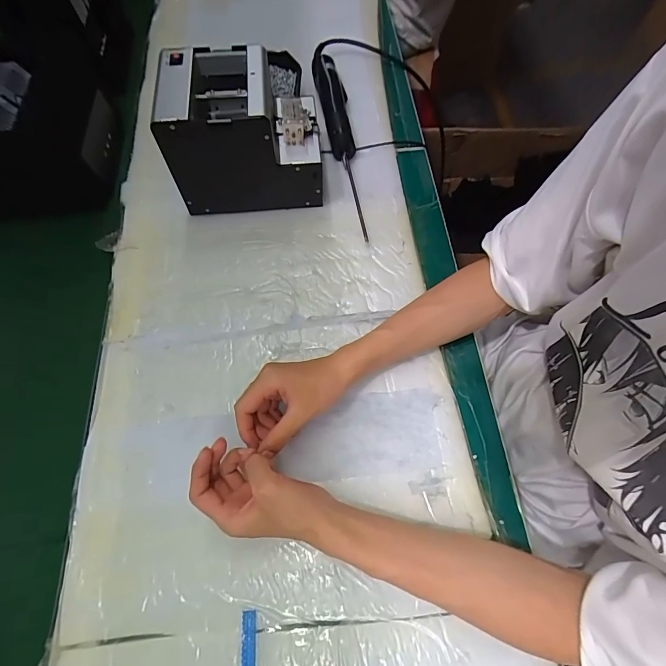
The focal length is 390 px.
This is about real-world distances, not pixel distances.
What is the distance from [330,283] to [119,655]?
41.0 centimetres

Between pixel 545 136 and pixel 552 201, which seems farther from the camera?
pixel 545 136

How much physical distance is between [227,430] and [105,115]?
51.3 cm

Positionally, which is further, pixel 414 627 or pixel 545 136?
pixel 545 136

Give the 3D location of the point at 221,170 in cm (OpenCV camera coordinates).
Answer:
(-13.3, -19.4, 46.4)

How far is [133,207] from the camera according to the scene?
0.526m

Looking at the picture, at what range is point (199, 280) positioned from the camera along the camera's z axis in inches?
19.25

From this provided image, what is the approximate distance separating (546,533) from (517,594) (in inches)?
7.01

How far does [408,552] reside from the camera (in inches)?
12.47

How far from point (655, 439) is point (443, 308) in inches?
8.11

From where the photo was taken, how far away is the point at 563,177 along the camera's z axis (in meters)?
0.332

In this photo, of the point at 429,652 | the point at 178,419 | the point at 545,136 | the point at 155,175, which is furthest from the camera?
the point at 545,136

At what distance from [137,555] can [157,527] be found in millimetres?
28

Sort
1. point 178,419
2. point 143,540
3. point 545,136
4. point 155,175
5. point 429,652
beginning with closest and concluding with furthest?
point 429,652 → point 143,540 → point 178,419 → point 155,175 → point 545,136

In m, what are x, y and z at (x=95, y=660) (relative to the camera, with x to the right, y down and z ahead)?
(-0.202, 0.278, 0.330)

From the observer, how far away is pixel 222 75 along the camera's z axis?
0.477 m

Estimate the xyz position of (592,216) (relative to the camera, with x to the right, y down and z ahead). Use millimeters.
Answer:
(192, -87, 288)

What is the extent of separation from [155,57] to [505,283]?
0.724m

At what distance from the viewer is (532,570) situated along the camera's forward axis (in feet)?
1.031

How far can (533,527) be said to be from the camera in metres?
0.457

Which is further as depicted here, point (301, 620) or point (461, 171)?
point (461, 171)

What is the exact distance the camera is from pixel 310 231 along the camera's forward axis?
0.516 metres

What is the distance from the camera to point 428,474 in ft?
1.279
